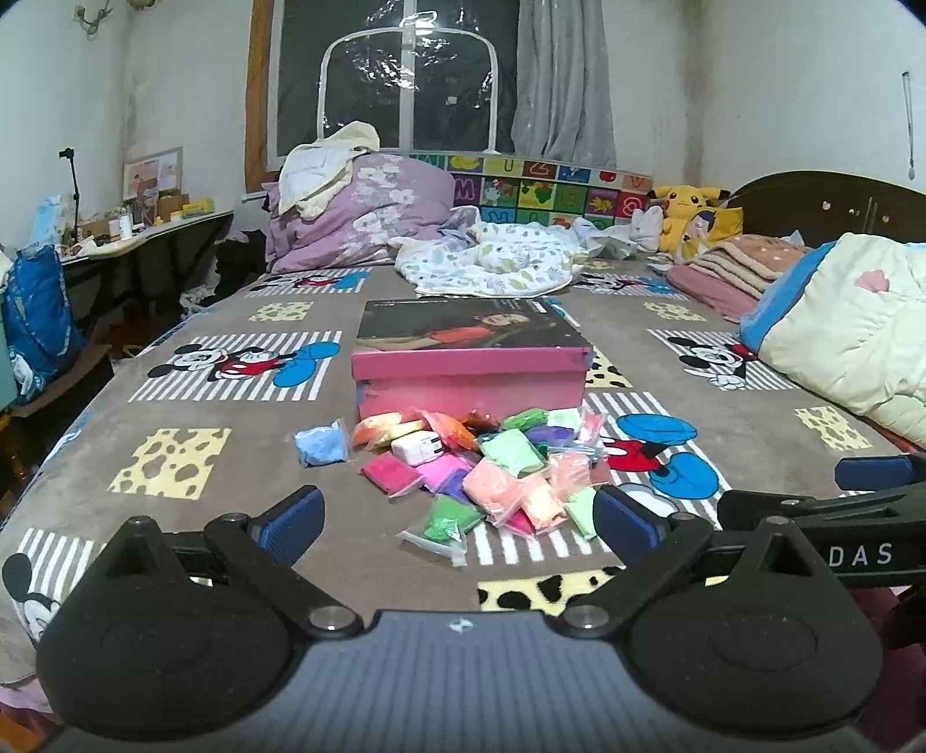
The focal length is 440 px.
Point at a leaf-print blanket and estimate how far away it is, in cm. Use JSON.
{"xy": [492, 260], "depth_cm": 120.8}
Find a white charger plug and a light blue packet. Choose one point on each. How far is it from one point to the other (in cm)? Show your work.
White charger plug: pixel (418, 449), depth ~ 45.4 cm
Light blue packet: pixel (320, 445), depth ~ 44.6 cm
Difference in the image plane ~ 10.5 cm
Depth difference = 45.4 - 44.6 = 0.8 cm
Total distance = sqrt(difference in the image plane**2 + depth difference**2) = sqrt(10.5**2 + 0.8**2) = 10.5 cm
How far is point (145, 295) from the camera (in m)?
1.82
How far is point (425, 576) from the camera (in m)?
0.34
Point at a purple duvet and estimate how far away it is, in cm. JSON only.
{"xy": [359, 214], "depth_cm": 137.7}
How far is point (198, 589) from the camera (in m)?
0.06
